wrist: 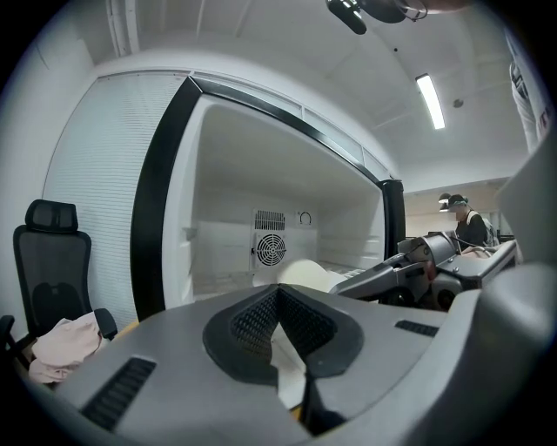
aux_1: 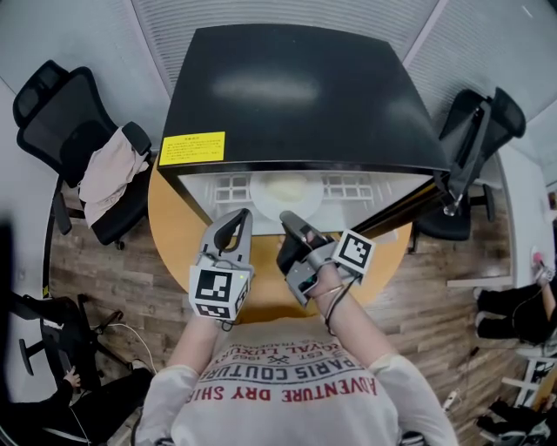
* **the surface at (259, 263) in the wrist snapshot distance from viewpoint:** 11.8 in.
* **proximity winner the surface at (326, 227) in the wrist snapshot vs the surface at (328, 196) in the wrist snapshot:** The surface at (328, 196) in the wrist snapshot.
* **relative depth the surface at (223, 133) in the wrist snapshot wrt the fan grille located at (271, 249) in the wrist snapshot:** -8.1 in.
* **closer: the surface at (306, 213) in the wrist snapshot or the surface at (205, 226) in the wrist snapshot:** The surface at (205, 226) in the wrist snapshot.
